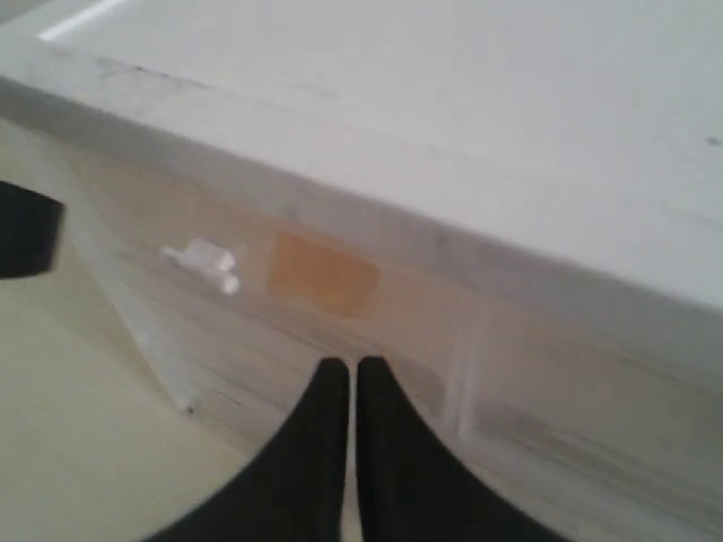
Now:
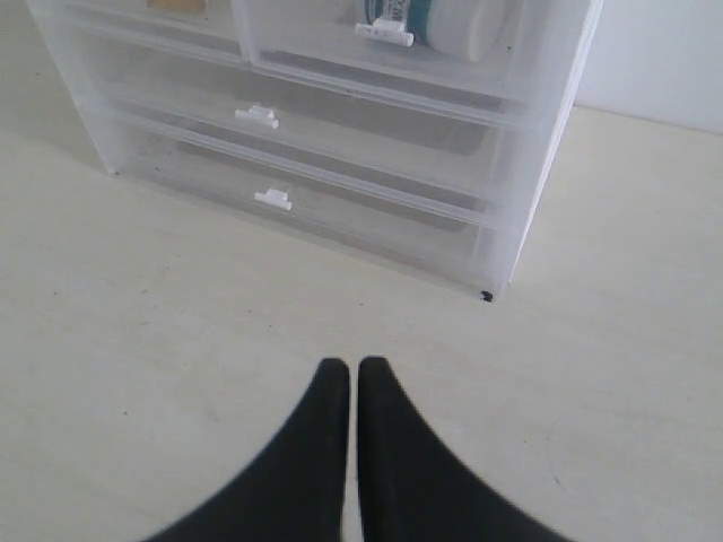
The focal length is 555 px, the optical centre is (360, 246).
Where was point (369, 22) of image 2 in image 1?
out of view
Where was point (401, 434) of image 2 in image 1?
on the gripper
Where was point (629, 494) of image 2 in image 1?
out of view
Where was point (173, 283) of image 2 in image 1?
out of view
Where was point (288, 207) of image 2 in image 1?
hidden
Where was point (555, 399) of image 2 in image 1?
out of view
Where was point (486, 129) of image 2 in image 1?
out of view
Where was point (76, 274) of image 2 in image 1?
out of view
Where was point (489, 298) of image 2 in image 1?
out of view
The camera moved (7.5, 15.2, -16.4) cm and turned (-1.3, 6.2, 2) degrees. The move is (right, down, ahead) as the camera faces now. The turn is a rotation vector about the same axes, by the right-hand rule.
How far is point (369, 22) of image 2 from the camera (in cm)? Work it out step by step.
Same point in image 1: out of view, so can't triangulate
Depth ≈ 29.0 cm
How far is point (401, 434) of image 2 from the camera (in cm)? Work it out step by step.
Same point in image 1: it moves with the camera, so can't triangulate
Depth ≈ 8.5 cm
